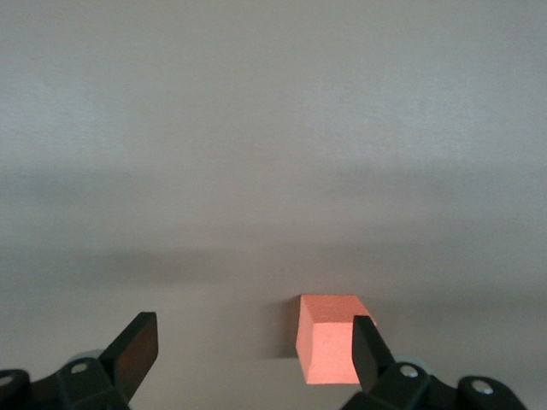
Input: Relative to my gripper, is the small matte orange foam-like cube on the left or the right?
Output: right
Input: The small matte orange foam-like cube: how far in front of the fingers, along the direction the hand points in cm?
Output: 12.6
